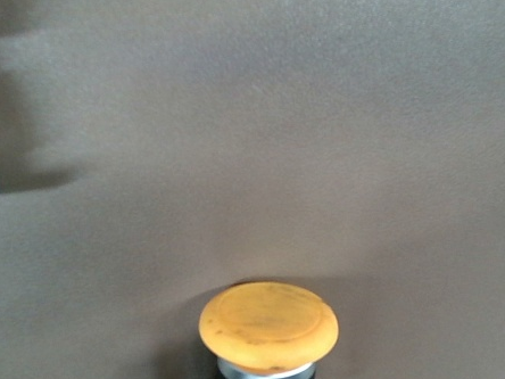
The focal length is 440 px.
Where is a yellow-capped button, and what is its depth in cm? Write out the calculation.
Position in the image: (267, 328)
Opposite edges: (199, 328), (337, 328)
Apparent size = 337 - 199 = 138 px
True size ≈ 3.7 cm
Depth = focal length × true size / apparent size = 440 × 3.7 / 138 = 11.8 cm
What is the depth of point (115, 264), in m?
0.128
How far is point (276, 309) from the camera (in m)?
0.122
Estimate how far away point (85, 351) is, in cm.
13.6
